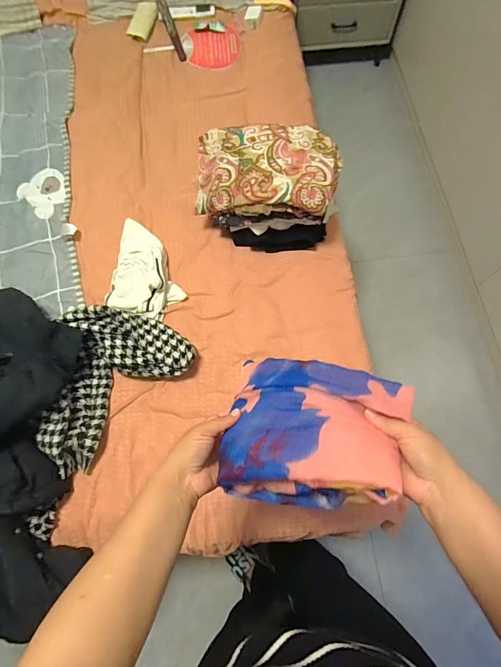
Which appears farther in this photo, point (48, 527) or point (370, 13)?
point (370, 13)

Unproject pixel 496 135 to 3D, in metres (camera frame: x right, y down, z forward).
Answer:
(0.855, -0.687, 1.243)

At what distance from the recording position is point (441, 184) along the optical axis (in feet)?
4.957

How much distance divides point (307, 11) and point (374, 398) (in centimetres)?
201.2

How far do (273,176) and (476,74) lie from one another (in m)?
1.065

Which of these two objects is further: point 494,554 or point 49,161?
point 49,161

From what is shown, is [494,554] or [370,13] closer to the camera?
[494,554]

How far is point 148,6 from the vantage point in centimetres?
128.8

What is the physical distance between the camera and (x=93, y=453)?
75.6 cm

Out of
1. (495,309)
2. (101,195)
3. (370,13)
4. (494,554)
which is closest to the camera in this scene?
(494,554)

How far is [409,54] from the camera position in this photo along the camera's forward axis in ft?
5.764

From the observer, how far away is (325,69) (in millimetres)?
1870

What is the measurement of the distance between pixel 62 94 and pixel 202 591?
5.461 feet

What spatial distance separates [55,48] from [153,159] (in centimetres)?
59.6

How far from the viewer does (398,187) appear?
5.399ft

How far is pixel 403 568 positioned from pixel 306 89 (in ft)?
5.172

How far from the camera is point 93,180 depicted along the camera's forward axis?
1039 mm

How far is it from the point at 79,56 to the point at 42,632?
155.0 cm

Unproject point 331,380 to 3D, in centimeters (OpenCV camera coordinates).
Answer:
(9.9, 5.8, 43.8)

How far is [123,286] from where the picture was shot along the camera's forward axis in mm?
864

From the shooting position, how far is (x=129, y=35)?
126.4 centimetres

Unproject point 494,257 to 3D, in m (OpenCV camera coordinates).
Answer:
(0.907, -0.281, 1.326)

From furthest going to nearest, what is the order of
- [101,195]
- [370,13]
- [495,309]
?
[370,13], [495,309], [101,195]
